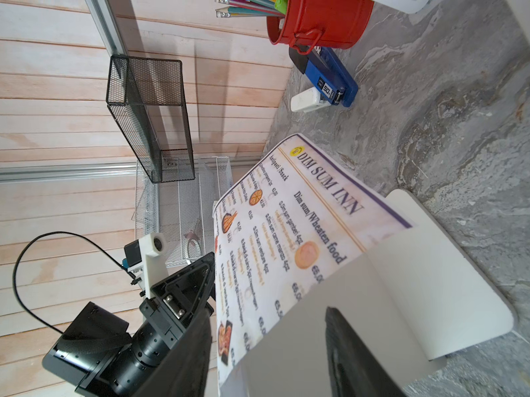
[request] How far do I need to slide sideways to line up with the Dim Sum Inn sheet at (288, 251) (m)? A rough figure will do.
[reply] About 0.01 m to the right.
